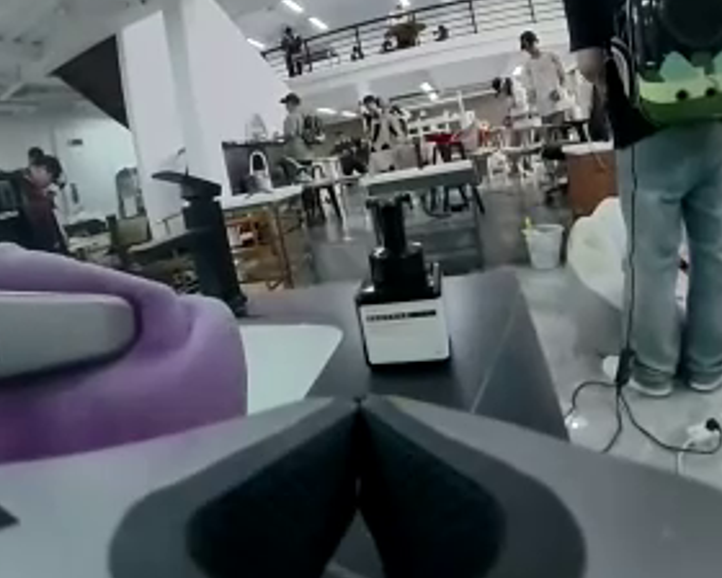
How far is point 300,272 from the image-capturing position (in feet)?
10.27

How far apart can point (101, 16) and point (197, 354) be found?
14.156 feet

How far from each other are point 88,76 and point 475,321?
5.36m

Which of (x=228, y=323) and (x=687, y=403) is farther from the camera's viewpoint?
(x=687, y=403)

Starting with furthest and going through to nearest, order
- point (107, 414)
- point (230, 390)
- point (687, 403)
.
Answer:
1. point (687, 403)
2. point (230, 390)
3. point (107, 414)

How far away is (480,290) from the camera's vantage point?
0.44m

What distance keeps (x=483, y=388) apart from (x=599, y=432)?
1.17 metres

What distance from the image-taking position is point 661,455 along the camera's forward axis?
3.201ft

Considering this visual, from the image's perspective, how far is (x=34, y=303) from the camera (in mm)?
118

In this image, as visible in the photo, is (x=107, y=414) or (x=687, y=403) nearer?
(x=107, y=414)

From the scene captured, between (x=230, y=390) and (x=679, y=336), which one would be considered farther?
(x=679, y=336)

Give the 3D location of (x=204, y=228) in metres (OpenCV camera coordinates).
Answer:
(-0.212, -0.077, 0.505)

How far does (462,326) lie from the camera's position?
1.239 ft

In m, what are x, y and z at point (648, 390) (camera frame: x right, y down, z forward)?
(0.990, 0.392, 1.202)

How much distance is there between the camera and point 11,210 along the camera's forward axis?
3.904 feet

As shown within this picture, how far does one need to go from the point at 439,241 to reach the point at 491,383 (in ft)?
8.24

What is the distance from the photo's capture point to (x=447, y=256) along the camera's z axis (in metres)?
2.73

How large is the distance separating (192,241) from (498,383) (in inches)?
15.83

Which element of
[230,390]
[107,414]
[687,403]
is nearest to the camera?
[107,414]

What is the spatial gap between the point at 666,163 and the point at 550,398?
3.443 ft

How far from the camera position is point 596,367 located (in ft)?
4.76

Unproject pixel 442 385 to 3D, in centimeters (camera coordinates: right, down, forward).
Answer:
(6.0, 7.4, 29.4)

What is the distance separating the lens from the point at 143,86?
3.27 metres
